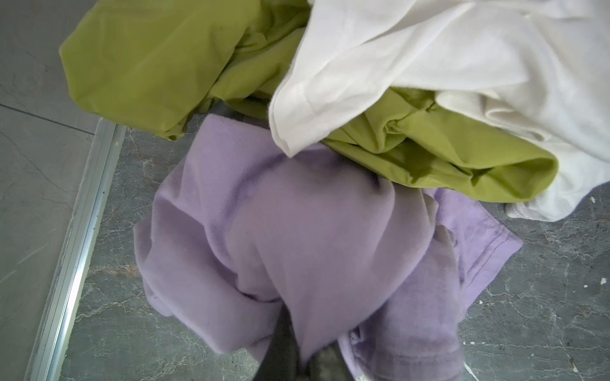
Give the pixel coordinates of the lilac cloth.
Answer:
(297, 231)

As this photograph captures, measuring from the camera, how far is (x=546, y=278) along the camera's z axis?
192 millimetres

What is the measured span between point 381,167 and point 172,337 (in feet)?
0.782

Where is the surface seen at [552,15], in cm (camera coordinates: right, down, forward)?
(11.0, -6.9, 9.4)

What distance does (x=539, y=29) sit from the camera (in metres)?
0.095

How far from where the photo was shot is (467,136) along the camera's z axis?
0.380 ft

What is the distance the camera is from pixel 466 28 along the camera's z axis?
0.319 ft

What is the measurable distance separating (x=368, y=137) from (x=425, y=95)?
0.039 m

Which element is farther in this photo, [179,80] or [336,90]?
[179,80]

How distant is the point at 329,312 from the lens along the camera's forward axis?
69 mm

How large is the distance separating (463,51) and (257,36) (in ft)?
0.378

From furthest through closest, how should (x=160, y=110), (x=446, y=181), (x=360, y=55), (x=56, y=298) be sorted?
(x=56, y=298), (x=160, y=110), (x=446, y=181), (x=360, y=55)

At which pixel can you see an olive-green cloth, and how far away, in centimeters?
[148, 66], 12.6 centimeters

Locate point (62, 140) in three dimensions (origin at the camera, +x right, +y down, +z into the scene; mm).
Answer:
(-275, -45, 242)

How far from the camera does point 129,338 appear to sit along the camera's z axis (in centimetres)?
20.5

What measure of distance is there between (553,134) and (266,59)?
0.159 meters

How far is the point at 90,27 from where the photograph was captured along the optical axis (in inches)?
4.80

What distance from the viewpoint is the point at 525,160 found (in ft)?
0.387

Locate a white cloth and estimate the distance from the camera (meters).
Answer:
(429,66), 0.104 meters

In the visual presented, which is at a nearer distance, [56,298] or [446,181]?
[446,181]
